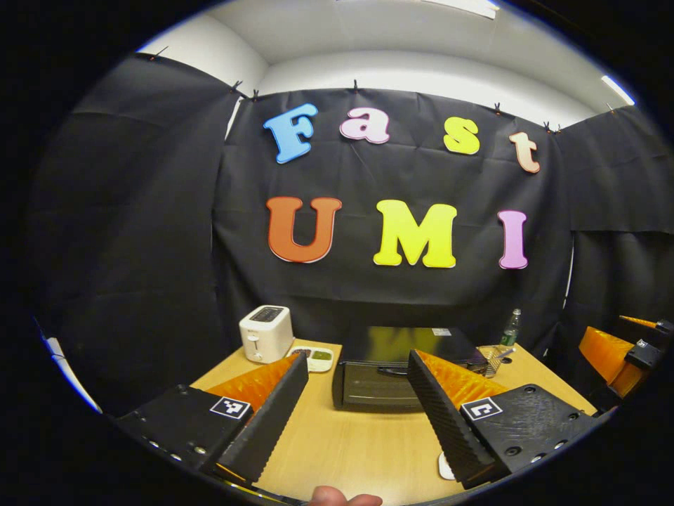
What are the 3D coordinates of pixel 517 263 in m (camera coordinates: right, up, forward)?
(0.785, -0.048, 0.747)

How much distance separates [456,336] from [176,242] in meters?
0.932

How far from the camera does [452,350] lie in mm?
397

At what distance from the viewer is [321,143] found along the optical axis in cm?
83.2

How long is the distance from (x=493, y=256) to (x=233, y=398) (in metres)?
0.993

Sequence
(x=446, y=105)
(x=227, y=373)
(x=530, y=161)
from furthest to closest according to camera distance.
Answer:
(x=446, y=105)
(x=530, y=161)
(x=227, y=373)

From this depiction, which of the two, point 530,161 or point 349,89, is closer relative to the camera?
point 530,161

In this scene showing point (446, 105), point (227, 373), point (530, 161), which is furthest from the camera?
point (446, 105)

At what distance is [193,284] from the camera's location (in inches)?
28.43

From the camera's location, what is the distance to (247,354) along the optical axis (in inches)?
22.12

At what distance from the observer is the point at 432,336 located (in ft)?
1.548

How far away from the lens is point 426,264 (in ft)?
2.747

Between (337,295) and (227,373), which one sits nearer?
(227,373)

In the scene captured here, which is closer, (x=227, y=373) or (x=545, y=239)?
(x=227, y=373)

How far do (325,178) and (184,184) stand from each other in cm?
55.6

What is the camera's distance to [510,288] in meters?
0.763

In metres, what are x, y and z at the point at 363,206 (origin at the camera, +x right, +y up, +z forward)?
(0.099, 0.205, 0.844)

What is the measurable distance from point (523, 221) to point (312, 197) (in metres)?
0.930

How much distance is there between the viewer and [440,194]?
32.52 inches

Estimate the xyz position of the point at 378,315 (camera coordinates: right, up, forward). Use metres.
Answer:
(0.159, -0.279, 0.833)

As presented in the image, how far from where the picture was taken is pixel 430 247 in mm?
837

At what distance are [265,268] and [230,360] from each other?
1.406 feet

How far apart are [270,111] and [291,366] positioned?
1.134 metres
